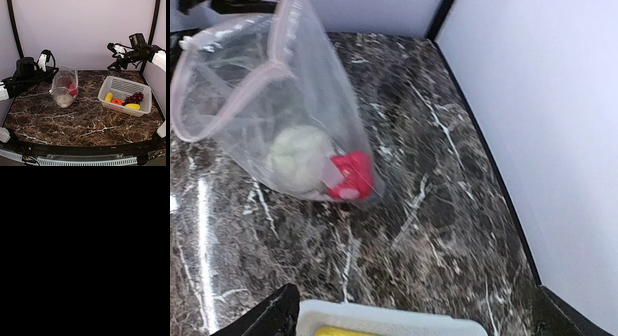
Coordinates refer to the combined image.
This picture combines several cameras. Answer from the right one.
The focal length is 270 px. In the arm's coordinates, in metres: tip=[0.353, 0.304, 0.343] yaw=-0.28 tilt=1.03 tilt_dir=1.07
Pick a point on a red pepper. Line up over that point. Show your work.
Red pepper: pixel (351, 176)
Going straight down, the gripper lands at: (347, 309)
Error right in the picture ~ -0.009 m
Error up in the picture ~ 0.170 m
Picture right, in the arm's axes = (cos(yaw), sin(yaw)) = (cos(-0.28), sin(-0.28)) = (0.961, -0.276)
Picture up, in the arm's axes = (-sin(yaw), cos(yaw)) = (0.276, 0.961)
Move = error right * picture right + error up * picture up = -0.009 * (0.961, -0.276) + 0.170 * (0.276, 0.961) = (0.038, 0.166) m
New position = tip + move = (0.353, 0.304) + (0.038, 0.166) = (0.391, 0.470) m
Length of the move = sqrt(0.038**2 + 0.166**2) = 0.170 m
Already lined up (within 0.02 m)? 0.170 >= 0.02, so no
